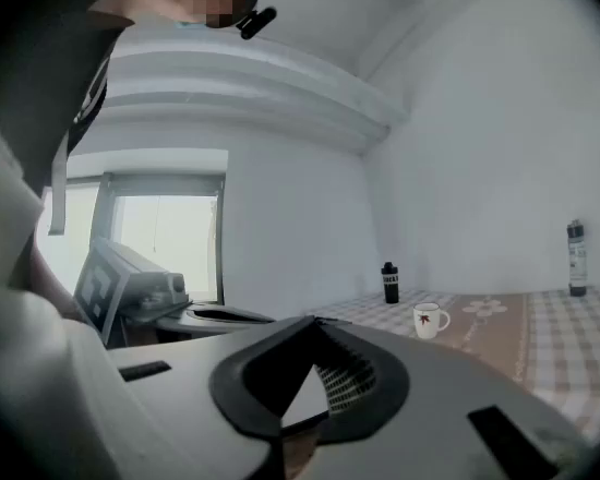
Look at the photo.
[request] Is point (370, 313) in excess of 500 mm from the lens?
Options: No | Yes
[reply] Yes
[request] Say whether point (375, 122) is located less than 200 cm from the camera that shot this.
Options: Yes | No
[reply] Yes
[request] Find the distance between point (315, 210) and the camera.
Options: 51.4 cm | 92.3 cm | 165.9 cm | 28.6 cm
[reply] 92.3 cm
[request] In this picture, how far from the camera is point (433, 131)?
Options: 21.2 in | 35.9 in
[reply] 21.2 in
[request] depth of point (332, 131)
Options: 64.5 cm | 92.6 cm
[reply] 92.6 cm
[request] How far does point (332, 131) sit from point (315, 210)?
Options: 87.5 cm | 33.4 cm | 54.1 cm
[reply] 54.1 cm
